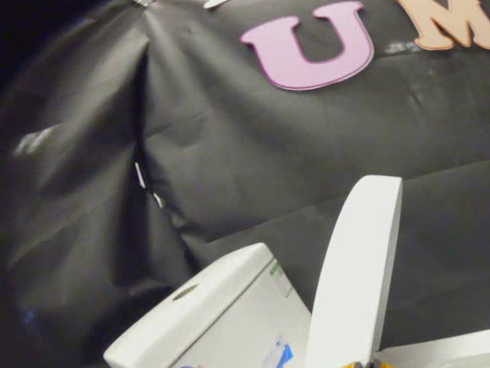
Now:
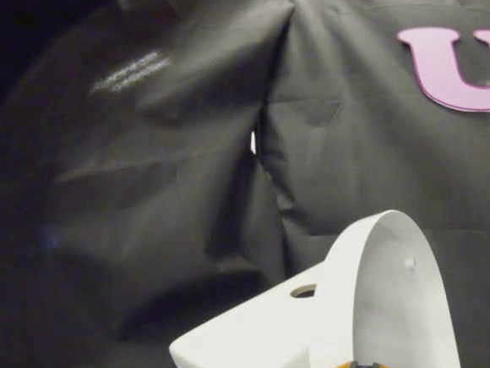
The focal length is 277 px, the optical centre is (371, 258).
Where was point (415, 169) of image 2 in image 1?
[279, 156]
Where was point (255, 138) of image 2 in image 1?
[141, 173]
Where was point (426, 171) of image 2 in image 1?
[289, 155]
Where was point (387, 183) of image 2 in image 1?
[259, 177]
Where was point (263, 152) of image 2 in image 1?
[150, 183]
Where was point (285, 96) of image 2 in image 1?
[155, 127]
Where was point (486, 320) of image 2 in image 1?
[400, 278]
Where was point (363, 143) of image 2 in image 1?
[228, 147]
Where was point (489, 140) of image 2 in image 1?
[342, 108]
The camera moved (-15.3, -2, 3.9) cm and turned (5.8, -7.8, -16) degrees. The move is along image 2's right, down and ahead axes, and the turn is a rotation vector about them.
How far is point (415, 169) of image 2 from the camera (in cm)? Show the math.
Match in image 1: (279, 156)
Lens distortion: too large to triangulate
Depth by eye ≈ 57.7 cm
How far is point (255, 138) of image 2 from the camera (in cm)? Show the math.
Match in image 1: (141, 173)
Lens distortion: too large to triangulate
Depth by eye ≈ 54.6 cm
